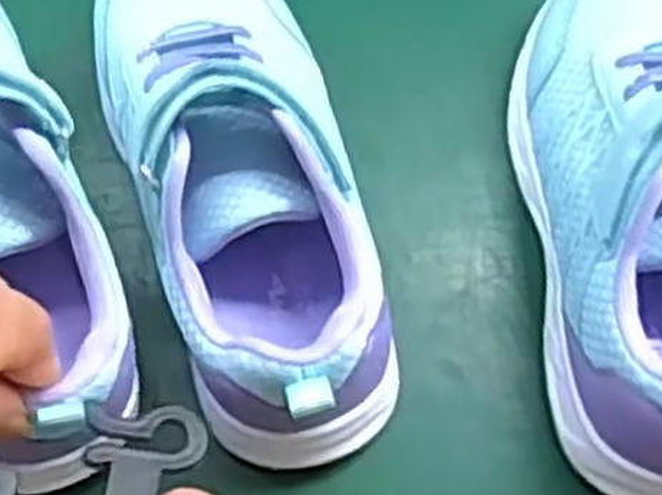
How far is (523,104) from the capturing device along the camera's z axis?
1.352 feet

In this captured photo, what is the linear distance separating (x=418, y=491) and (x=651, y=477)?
2.99 inches

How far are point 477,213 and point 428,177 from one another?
0.02 meters

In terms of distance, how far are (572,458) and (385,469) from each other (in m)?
0.06

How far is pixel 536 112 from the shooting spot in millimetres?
402

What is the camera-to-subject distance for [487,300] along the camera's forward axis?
0.40 m

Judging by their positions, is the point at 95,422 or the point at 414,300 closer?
the point at 95,422

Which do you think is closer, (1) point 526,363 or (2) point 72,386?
(2) point 72,386

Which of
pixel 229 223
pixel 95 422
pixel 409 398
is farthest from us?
pixel 409 398

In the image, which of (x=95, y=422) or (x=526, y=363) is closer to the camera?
(x=95, y=422)

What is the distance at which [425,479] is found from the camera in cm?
37.4

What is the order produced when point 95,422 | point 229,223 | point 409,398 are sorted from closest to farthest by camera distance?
point 95,422 → point 229,223 → point 409,398

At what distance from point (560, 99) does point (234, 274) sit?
5.29 inches

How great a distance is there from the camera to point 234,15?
386mm

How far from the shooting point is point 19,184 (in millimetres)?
347

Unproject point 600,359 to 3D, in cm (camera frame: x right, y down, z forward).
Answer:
(8.4, 3.5, 34.2)

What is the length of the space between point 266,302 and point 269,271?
1.1 cm

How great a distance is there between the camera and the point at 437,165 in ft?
1.38

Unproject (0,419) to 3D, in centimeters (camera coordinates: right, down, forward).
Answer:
(-9.1, 4.8, 28.9)

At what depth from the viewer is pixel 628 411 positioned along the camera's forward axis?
33.5 cm

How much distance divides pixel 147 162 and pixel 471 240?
0.14 metres

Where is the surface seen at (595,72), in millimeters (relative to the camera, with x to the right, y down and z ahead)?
(93, -63, 381)

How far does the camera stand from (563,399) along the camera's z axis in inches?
14.61
